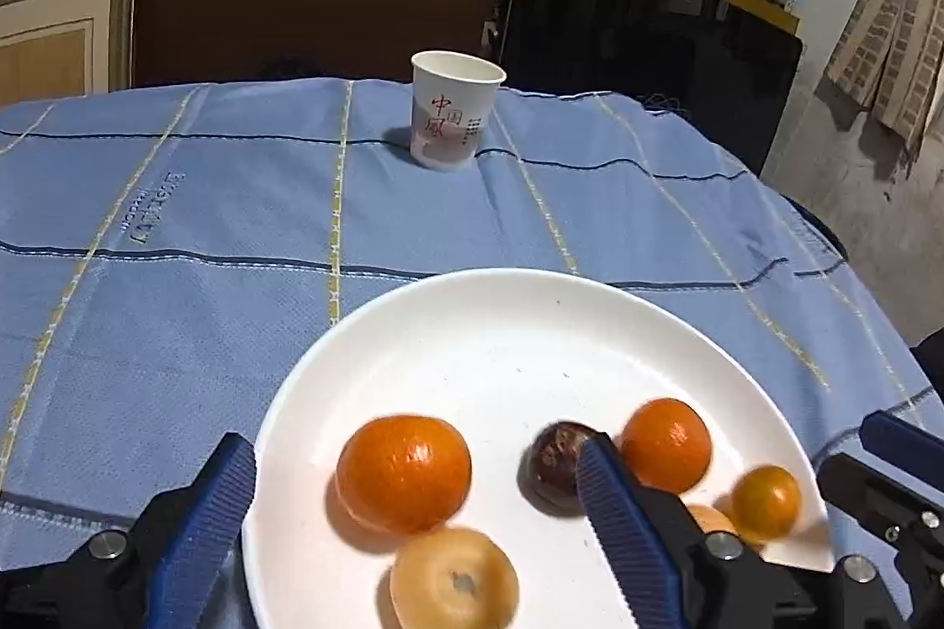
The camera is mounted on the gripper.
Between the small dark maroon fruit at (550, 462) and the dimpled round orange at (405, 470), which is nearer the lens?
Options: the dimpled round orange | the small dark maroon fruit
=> the dimpled round orange
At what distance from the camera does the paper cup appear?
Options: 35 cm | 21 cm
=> 35 cm
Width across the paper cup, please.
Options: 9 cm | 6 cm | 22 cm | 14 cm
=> 6 cm
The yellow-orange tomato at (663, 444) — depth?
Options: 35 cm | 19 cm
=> 19 cm
